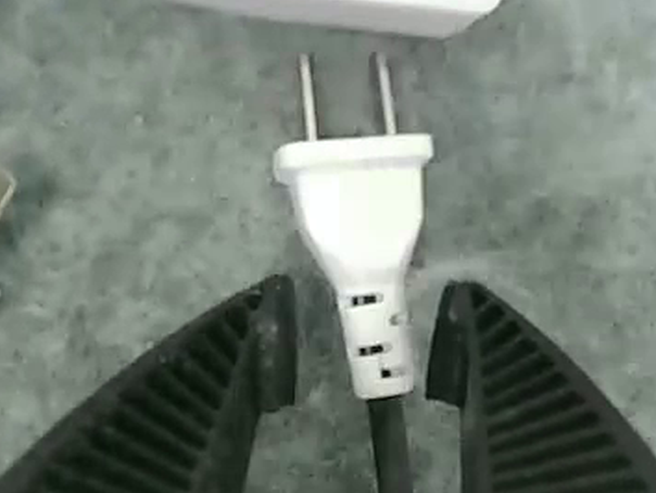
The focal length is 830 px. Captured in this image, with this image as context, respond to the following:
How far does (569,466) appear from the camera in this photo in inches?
3.80

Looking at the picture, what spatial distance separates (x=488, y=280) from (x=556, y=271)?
1.4cm

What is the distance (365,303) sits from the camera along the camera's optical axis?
127 millimetres

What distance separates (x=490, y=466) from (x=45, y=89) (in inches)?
3.14

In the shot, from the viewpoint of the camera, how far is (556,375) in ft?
0.366

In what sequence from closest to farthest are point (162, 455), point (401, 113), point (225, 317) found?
point (162, 455) < point (225, 317) < point (401, 113)

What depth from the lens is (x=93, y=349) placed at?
12.7cm

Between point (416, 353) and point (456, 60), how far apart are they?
0.165 feet

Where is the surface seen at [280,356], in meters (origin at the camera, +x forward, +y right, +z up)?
(0.117, -0.006, -0.015)

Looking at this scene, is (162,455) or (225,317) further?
(225,317)

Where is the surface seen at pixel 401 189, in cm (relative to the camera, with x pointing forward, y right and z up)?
(12.5, 1.1, 0.8)

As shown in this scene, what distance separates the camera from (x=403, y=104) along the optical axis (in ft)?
0.451

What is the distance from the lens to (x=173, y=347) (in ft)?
0.359

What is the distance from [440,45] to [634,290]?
0.192ft

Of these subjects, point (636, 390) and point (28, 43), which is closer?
point (28, 43)

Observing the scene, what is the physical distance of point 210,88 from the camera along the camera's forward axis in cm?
12.8

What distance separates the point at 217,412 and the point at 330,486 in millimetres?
47

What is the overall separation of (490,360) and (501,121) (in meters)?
0.047

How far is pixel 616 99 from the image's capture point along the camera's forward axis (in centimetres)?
14.9

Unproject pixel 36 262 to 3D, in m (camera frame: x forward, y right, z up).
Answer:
(0.123, -0.042, -0.002)

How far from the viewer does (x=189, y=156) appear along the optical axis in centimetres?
12.8

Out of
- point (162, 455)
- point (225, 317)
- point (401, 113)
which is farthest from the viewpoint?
point (401, 113)

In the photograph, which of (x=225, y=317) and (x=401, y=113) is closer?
(x=225, y=317)
